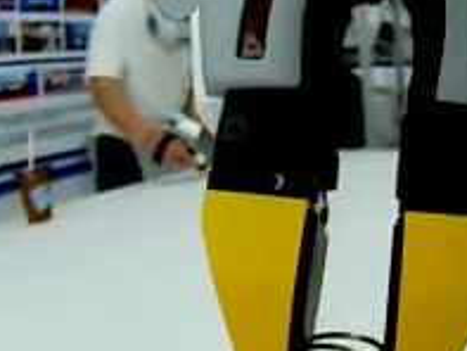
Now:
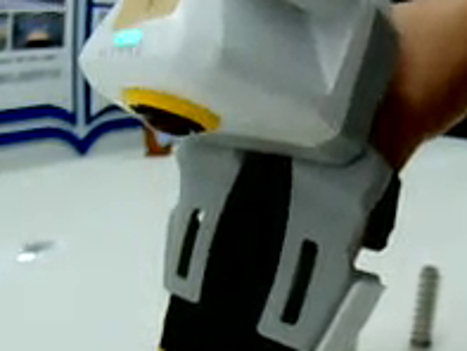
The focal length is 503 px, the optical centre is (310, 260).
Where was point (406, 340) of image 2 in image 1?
out of view
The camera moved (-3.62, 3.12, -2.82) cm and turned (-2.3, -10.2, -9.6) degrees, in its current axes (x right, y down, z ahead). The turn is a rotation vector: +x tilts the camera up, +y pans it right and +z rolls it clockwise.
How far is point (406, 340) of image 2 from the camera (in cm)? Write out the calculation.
Match in image 1: out of view, so can't triangulate
Depth ~ 35.7 cm
